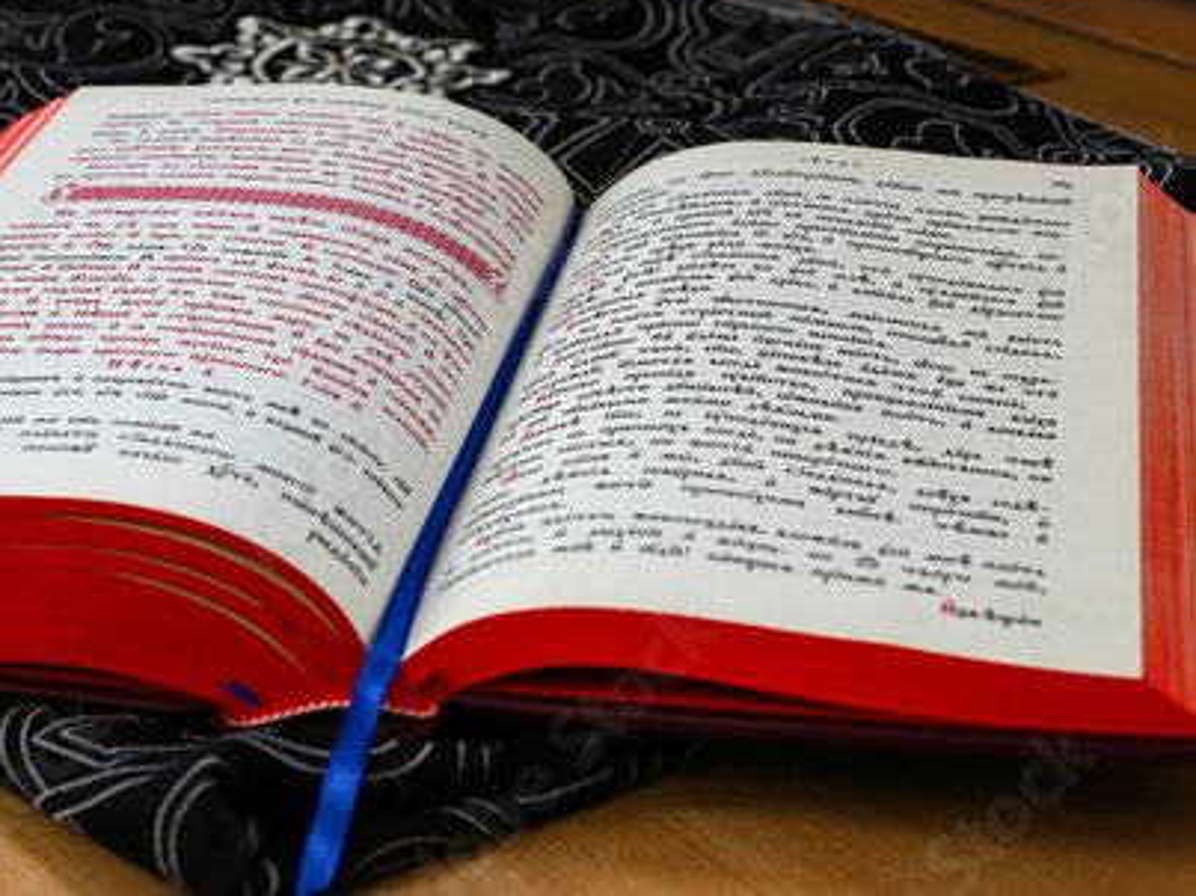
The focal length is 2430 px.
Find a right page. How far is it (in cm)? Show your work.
Pixel: (832, 410)
Endpoints: (488, 452), (1135, 375)
Apparent size = √((1135 - 488)² + (452 - 375)²) = 652 px
Physical size ≈ 11.4 cm
Depth = focal length · physical size / apparent size = 2430 · 11.4 / 652 = 42.5 cm
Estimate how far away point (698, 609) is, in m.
0.388
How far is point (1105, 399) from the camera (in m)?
0.425
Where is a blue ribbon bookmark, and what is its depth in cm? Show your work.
Pixel: (402, 621)
Endpoints: (301, 894), (574, 212)
Apparent size = √((574 - 301)² + (894 - 212)²) = 735 px
Physical size ≈ 12.2 cm
Depth = focal length · physical size / apparent size = 2430 · 12.2 / 735 = 40.3 cm
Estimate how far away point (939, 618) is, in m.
0.385
